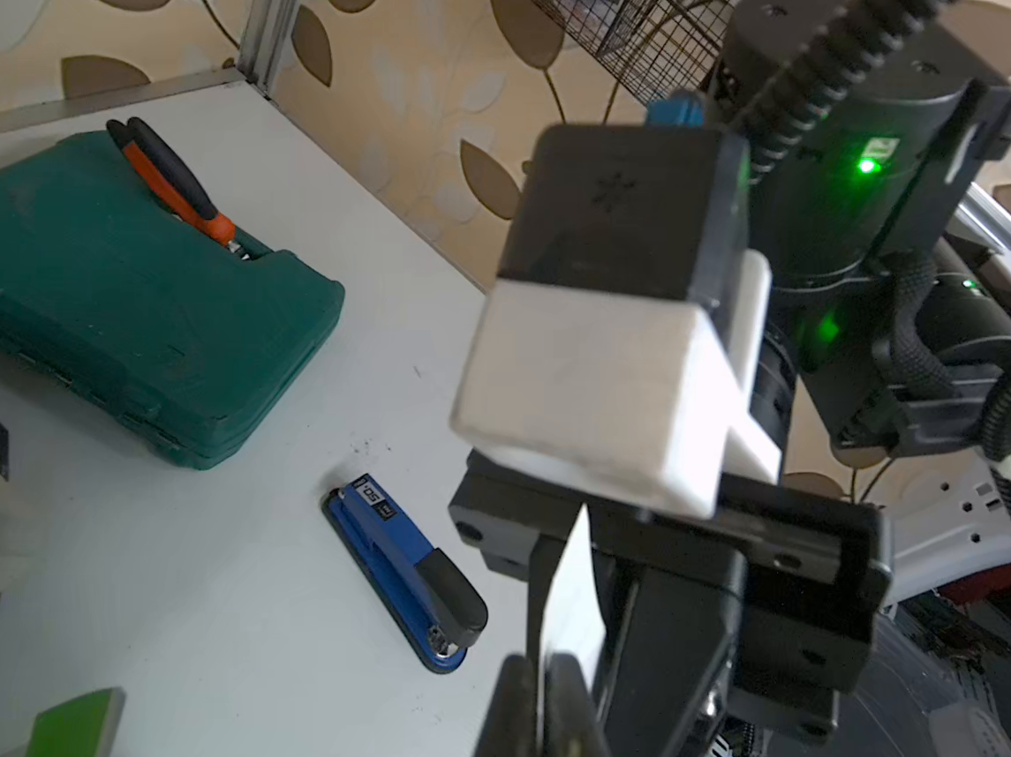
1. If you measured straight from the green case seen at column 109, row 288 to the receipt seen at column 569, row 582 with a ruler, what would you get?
45.1 centimeters
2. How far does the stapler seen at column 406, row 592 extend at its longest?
14.7 centimeters
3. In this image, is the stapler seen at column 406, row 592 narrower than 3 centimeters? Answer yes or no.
no
